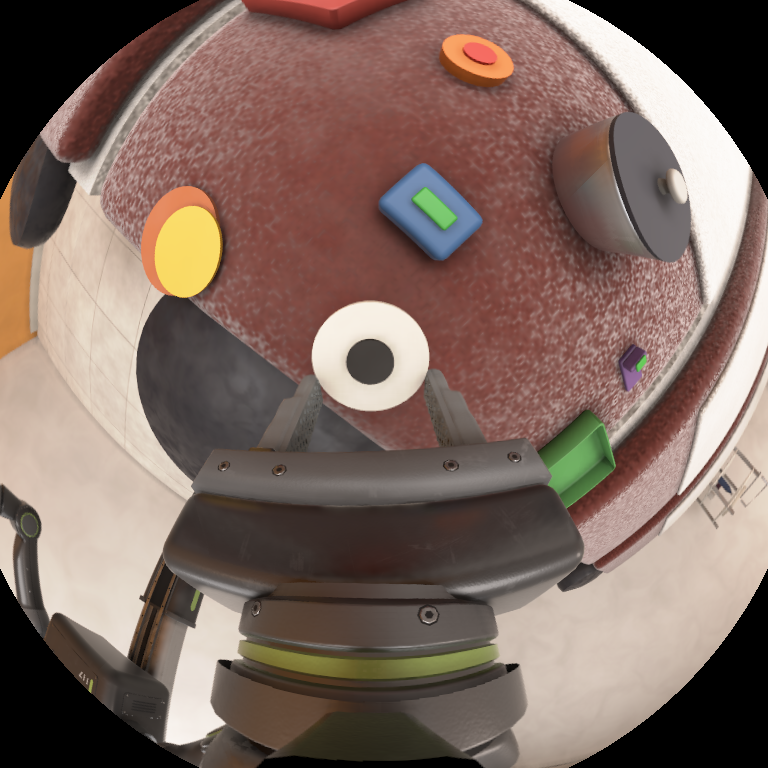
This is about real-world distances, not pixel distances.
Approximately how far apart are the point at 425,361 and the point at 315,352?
0.215ft

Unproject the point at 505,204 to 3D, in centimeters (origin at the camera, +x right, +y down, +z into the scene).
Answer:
(9.3, -13.8, 14.8)

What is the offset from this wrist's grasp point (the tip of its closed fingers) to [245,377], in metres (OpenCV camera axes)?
(-0.124, -0.007, 0.055)

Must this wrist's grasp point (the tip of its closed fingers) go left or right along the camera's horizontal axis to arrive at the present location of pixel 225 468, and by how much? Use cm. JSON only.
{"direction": "left", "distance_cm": 4.3}

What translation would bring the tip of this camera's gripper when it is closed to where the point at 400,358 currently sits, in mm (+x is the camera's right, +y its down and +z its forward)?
(17, -16, -13)

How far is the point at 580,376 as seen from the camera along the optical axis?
22.0cm

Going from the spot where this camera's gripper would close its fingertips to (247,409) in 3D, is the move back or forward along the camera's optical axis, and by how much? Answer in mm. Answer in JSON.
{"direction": "forward", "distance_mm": 66}

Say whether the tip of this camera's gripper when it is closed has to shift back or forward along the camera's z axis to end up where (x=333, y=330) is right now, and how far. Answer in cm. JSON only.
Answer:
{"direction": "back", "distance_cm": 2.3}

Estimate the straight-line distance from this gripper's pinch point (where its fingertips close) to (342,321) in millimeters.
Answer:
46

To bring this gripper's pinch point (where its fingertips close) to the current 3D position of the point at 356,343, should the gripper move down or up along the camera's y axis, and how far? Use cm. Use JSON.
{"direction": "up", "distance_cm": 2.4}

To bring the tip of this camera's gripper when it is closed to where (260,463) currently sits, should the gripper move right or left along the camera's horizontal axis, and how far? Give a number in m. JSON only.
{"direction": "left", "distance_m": 0.031}

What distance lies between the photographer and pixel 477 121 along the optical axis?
114 mm

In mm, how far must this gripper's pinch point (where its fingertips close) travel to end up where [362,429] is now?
97

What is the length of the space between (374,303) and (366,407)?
0.067 metres

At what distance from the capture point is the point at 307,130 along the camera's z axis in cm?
11.8

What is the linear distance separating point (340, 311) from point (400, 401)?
0.068 m

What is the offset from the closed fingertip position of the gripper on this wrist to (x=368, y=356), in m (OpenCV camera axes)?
(-0.001, -0.017, -0.018)

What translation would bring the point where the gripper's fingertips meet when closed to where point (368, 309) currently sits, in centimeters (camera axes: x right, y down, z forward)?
(-0.1, -4.2, -2.8)

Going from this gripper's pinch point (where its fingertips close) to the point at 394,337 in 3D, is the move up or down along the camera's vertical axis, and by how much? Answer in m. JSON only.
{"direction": "up", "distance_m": 0.027}

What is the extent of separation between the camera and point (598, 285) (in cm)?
17.4
